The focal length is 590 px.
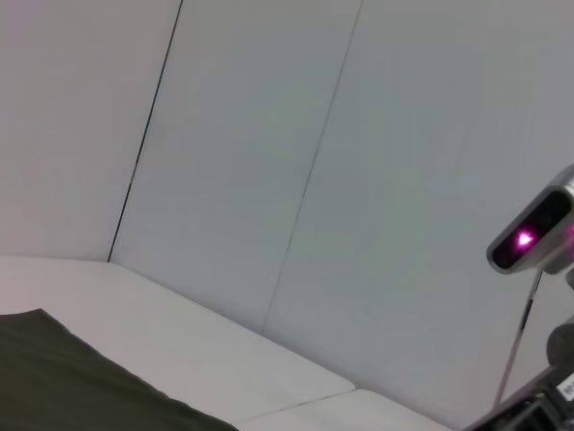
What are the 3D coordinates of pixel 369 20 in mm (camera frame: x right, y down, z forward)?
(125, -296, 902)

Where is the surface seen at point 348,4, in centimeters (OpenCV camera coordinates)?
(9.6, -32.9, 92.5)

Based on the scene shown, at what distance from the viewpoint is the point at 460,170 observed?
2.636 feet

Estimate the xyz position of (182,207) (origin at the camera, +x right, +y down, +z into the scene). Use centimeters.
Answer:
(-18.8, -1.4, 105.8)

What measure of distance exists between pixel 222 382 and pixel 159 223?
0.465 m

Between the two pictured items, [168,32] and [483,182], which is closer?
[483,182]

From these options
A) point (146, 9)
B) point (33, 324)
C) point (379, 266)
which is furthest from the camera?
point (146, 9)

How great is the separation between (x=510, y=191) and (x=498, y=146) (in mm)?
62

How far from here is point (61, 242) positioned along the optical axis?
3.377ft

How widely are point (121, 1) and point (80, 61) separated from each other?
12.9 centimetres

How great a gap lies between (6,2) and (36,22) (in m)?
0.052

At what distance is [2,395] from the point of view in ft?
1.626

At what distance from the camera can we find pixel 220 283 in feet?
3.287

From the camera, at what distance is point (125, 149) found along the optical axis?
1088mm

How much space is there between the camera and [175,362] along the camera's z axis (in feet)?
2.290

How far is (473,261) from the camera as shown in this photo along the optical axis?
0.782m

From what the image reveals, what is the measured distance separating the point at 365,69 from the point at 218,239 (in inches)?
14.67

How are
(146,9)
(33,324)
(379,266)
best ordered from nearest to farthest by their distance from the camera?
(33,324) < (379,266) < (146,9)

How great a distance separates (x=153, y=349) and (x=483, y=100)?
0.537 m

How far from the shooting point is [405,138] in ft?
2.793

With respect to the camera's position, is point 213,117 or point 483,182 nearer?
point 483,182

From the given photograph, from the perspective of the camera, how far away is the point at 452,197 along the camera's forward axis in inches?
31.71

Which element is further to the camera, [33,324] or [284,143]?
[284,143]
